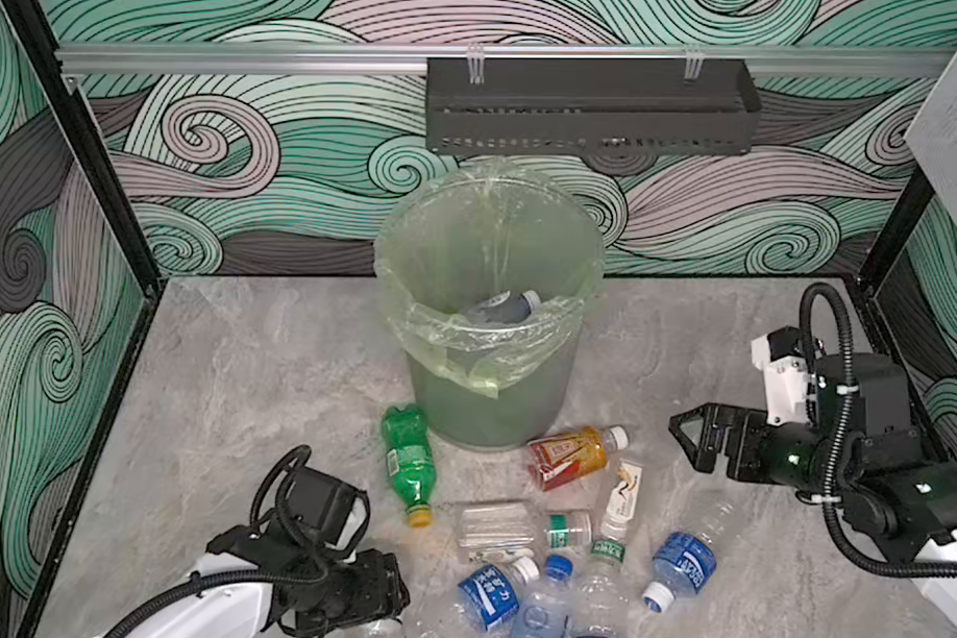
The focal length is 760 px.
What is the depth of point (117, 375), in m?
1.173
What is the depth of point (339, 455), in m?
1.030
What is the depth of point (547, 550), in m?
0.916
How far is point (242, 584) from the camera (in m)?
0.580
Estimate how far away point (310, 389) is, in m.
1.100
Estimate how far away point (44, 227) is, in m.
0.985
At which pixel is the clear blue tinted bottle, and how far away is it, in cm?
(536, 636), 81.4 cm
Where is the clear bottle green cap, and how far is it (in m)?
(487, 529), 0.947 m
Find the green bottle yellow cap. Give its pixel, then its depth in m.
(413, 471), 0.946 m
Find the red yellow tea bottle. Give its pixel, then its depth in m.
(557, 462), 0.956 m
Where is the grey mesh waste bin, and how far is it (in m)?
(486, 269), 1.044 m
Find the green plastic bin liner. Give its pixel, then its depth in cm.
(484, 263), 103.8 cm
